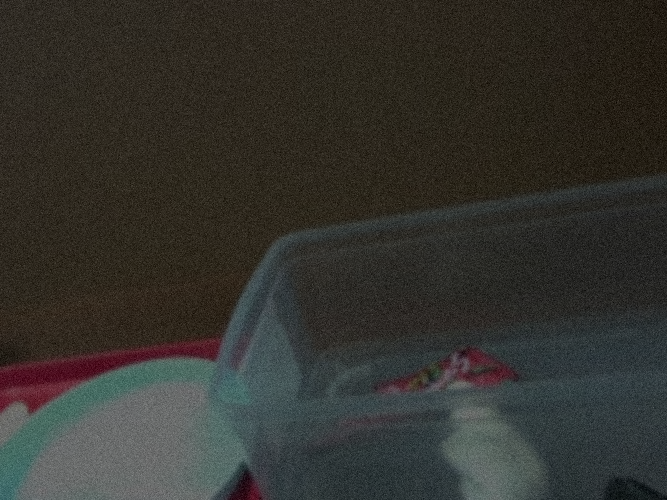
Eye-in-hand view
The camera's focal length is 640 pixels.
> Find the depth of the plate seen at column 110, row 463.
39.1 cm
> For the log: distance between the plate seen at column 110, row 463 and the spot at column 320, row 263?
18.5 cm
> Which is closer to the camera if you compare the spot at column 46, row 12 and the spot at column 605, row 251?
the spot at column 605, row 251
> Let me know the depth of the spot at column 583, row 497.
24.5 cm
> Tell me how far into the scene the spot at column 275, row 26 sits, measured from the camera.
54.7 cm
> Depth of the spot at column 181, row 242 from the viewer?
63.7 cm
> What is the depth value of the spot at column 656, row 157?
57.3 cm
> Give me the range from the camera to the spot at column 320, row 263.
40.9 cm
